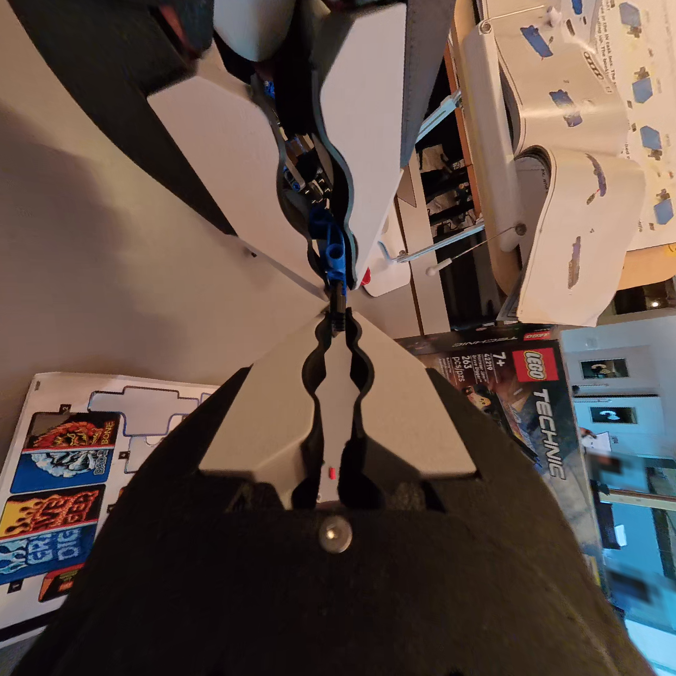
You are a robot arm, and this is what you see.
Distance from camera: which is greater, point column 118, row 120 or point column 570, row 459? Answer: Point column 570, row 459 is more distant.
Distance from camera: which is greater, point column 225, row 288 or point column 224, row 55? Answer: Point column 225, row 288 is more distant.
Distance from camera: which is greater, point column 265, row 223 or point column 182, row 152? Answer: Point column 265, row 223 is more distant.
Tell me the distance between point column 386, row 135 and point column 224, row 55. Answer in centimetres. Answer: roughly 5.2 cm
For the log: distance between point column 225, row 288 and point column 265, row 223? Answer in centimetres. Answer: 13.2 cm
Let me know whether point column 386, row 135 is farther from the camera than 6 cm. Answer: Yes
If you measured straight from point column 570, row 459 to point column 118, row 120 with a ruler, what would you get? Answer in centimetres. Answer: 35.6 cm or so.
